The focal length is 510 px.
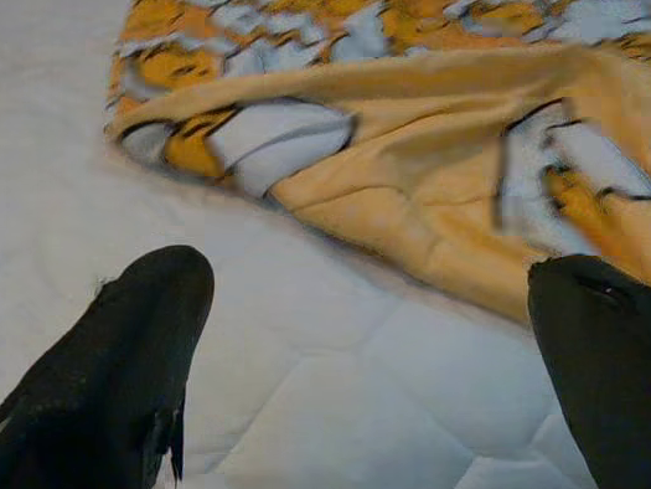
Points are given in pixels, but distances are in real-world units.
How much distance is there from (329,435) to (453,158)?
0.233 meters

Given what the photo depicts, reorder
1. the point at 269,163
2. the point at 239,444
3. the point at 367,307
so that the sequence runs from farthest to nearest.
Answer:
the point at 269,163
the point at 367,307
the point at 239,444

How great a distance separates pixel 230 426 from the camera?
11.49 inches

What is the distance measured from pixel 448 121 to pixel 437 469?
25.8cm

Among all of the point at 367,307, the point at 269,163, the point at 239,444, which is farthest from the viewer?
the point at 269,163

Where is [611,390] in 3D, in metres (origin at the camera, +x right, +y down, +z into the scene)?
(0.042, 0.021, 0.074)

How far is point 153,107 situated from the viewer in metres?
0.421

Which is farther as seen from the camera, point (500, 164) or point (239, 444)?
point (500, 164)

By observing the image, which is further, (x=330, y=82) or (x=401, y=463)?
(x=330, y=82)

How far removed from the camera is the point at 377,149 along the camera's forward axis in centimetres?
37.7

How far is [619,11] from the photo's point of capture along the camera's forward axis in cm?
69.0

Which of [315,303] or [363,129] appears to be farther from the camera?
[363,129]

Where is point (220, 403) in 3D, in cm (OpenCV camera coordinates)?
(-6.2, 9.3, 29.8)

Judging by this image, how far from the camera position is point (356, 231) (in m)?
0.354

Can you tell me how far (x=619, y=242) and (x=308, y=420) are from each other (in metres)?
0.228

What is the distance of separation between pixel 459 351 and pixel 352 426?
0.263 feet

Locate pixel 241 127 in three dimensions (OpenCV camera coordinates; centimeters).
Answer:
(-6.7, -9.2, 40.1)

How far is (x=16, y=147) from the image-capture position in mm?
495

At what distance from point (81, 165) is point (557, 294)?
18.36 inches

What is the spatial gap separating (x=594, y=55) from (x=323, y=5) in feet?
1.439

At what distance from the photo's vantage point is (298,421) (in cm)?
29.4

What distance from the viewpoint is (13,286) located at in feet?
1.173

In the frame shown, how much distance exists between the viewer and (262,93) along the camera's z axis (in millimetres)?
413
